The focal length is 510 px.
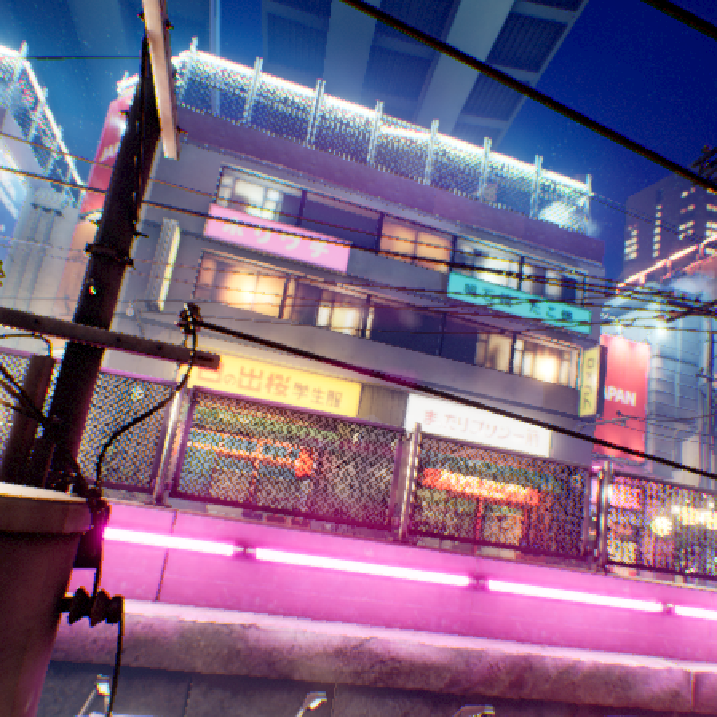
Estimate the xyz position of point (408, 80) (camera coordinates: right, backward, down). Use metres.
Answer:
(2.67, -30.00, -15.03)

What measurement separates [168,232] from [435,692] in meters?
14.0

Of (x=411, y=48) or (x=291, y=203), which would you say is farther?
(x=411, y=48)

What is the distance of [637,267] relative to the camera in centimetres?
7678

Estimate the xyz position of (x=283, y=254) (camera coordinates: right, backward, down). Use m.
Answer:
(-2.40, -16.64, -3.20)

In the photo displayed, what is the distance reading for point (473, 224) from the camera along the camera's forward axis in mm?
19034

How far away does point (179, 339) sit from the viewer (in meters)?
15.2

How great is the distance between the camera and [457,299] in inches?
710

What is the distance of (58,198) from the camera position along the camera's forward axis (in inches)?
830

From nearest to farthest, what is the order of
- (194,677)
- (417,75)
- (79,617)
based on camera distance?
(79,617) → (194,677) → (417,75)

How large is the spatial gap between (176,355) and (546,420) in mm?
16968

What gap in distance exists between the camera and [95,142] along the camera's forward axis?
40.8 meters

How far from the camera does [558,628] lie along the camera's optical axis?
5.16 meters

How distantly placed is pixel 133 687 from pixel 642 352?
22.8 meters

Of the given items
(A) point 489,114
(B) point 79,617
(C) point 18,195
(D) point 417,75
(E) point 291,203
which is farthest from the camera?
(A) point 489,114

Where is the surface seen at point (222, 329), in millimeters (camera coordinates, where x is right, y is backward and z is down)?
(-834, -3150, -160)

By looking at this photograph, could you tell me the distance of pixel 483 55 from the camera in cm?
2593

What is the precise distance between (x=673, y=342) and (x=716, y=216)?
6503cm

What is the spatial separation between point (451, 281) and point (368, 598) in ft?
48.0

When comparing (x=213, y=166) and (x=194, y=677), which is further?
(x=213, y=166)

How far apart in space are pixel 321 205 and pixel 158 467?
48.5ft

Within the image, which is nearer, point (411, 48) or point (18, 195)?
point (18, 195)

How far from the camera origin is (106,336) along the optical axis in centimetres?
289
